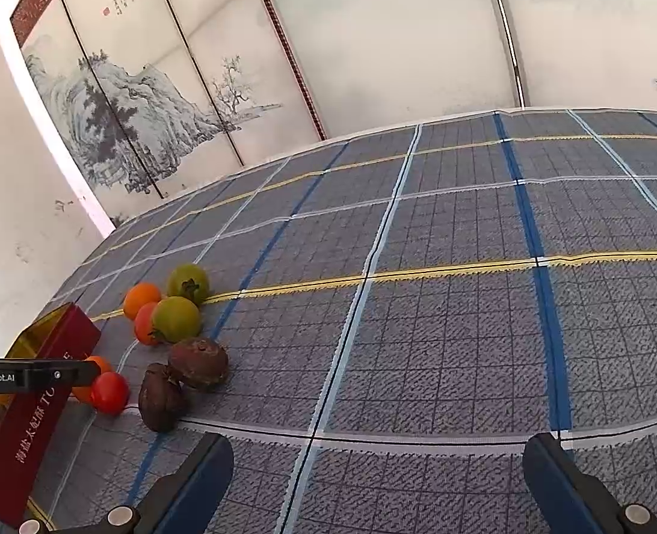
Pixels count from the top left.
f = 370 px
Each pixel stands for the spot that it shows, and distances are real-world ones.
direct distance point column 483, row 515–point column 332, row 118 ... 94cm
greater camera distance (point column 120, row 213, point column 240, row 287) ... Point column 120, row 213
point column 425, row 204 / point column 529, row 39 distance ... 64cm
